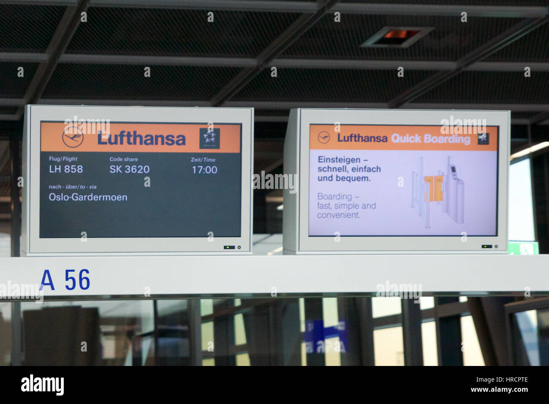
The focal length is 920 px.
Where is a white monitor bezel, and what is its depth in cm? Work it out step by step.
Position in the image: (132, 243)
Endpoints: (27, 184), (251, 181)
Size in pixels = sqrt((251 - 27)**2 + (184 - 181)**2) = 224 px
True size ~ 79.0 cm
Distance from the camera = focal length * true size / size in pixels = 920 * 79.0 / 224 = 324.5 cm
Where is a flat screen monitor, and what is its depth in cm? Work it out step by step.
Position in the image: (137, 181)
Endpoints: (26, 181), (250, 177)
Size in pixels = sqrt((250 - 26)**2 + (181 - 177)**2) = 224 px
True size ~ 79.0 cm
Distance from the camera = focal length * true size / size in pixels = 920 * 79.0 / 224 = 324.5 cm
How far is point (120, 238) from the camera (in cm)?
323.1
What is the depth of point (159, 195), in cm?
323.0
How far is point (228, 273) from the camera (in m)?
3.194
